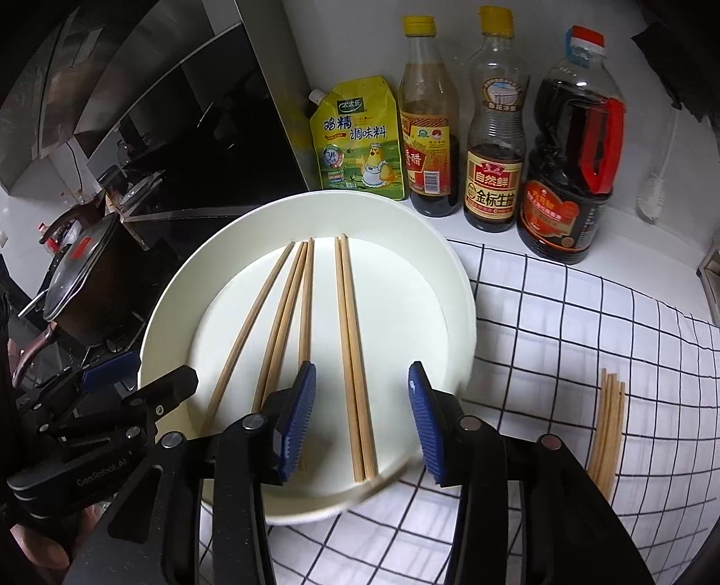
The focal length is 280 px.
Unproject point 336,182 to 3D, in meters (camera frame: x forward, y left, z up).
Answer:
(0.370, 0.037, 0.180)

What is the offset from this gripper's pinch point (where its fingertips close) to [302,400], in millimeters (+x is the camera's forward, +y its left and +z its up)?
(-35, 23, 3)

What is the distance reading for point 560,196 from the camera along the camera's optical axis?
19.6 cm

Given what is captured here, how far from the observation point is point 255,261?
1.017 feet

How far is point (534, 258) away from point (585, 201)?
8.3 cm

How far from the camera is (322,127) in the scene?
0.320 m

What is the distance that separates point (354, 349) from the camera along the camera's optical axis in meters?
0.220

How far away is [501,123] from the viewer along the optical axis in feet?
0.639

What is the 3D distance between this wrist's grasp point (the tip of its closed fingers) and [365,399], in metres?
0.077

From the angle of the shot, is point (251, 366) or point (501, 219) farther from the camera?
point (501, 219)

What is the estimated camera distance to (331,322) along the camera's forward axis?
243mm

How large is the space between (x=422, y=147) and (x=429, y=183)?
1.81 inches

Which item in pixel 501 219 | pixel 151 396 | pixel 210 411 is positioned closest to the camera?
pixel 151 396

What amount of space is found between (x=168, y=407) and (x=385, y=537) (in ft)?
0.577

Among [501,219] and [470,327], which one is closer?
[470,327]

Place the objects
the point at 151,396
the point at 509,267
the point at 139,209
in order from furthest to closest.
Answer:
the point at 139,209
the point at 509,267
the point at 151,396

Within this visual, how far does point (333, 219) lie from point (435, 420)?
0.810 ft

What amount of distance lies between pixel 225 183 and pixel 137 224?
472 millimetres

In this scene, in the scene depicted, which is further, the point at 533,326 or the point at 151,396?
the point at 533,326

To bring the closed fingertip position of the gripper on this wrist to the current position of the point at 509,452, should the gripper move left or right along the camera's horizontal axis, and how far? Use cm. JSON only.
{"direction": "right", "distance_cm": 4.4}

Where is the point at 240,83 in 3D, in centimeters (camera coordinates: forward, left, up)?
(27.0, 17.4, 32.1)

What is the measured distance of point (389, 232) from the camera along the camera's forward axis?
257 millimetres

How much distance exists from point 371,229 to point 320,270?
66 millimetres

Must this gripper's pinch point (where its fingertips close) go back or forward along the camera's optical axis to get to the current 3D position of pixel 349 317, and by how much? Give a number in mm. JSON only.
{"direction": "forward", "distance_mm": 108}

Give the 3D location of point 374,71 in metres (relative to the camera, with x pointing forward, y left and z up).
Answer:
(0.247, -0.016, 0.289)

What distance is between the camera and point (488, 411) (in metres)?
0.196

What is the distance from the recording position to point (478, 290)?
0.833ft
